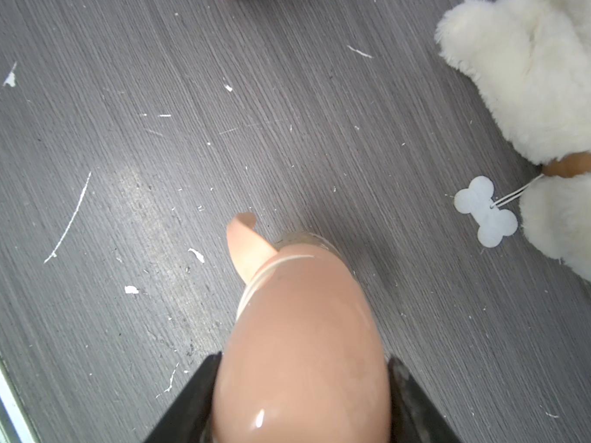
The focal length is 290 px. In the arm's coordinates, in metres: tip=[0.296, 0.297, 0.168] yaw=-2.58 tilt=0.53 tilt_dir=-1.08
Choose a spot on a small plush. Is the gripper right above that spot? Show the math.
Small plush: at (590, 58)
Where the gripper would land: (315, 370)
Gap right in the picture ≈ 0.163 m
Gap up in the picture ≈ 0.136 m
Picture right, in the arm's axes = (cos(yaw), sin(yaw)) = (cos(-2.58), sin(-2.58)) = (-0.846, -0.533)
Picture up, in the arm's axes = (-sin(yaw), cos(yaw)) = (0.533, -0.846)
Move = gap right · picture right + gap up · picture up = 0.163 · (-0.846, -0.533) + 0.136 · (0.533, -0.846) = (-0.065, -0.202) m
New position = tip + move = (0.296, 0.297) + (-0.065, -0.202) = (0.231, 0.095) m
Distance to move = √((-0.065)² + (-0.202)²) = 0.212 m
Lined up (within 0.02 m)? 0.212 ≥ 0.02, so no
